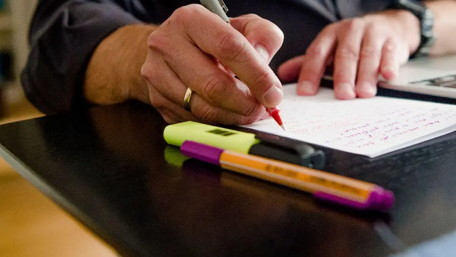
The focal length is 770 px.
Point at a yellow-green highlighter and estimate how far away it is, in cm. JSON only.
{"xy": [245, 143], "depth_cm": 45.6}
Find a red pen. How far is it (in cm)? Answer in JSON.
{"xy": [216, 8], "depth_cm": 58.6}
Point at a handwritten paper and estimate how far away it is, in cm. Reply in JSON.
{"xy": [367, 121], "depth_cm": 53.9}
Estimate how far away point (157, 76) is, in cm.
55.9
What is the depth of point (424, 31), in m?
0.841
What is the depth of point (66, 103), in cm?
69.9
